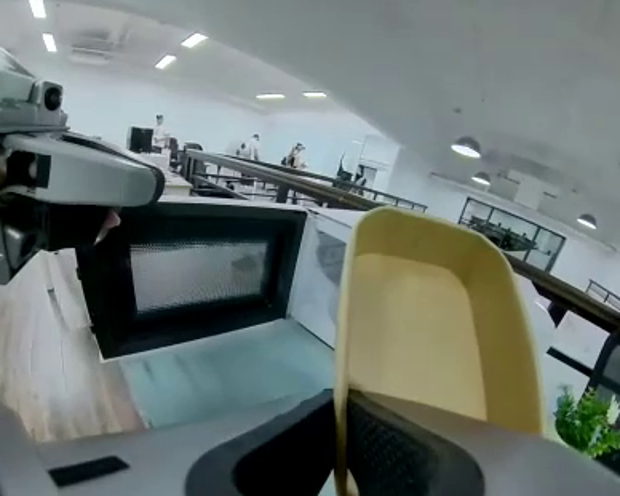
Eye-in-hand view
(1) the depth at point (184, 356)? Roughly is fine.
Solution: The camera is 15 inches from point (184, 356).
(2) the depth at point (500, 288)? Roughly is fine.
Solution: The camera is 5 inches from point (500, 288).
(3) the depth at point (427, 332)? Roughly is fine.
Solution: The camera is 5 inches from point (427, 332).
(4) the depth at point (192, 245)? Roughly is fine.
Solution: The camera is 14 inches from point (192, 245).
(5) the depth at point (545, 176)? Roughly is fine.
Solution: The camera is 149 inches from point (545, 176).
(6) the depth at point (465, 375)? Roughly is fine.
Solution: The camera is 5 inches from point (465, 375).
